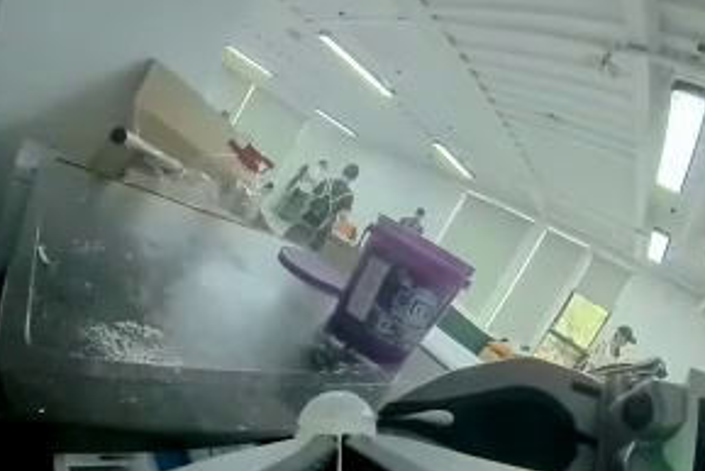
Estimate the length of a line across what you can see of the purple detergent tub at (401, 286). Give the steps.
Real size ≈ 13.3 cm
Opposite edges: (352, 271), (436, 321)
Size in pixels = √((436 − 352)² + (321 − 271)²) = 98 px
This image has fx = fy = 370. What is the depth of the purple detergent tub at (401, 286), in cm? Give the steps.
Depth = focal length × real size / size in pixels = 370 × 13.3 / 98 = 50.2 cm
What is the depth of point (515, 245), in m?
4.260
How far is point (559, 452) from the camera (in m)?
0.155
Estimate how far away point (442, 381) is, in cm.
17.8
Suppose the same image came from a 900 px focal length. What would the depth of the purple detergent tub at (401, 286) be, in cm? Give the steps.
Depth = focal length × real size / size in pixels = 900 × 13.3 / 98 = 122.1 cm
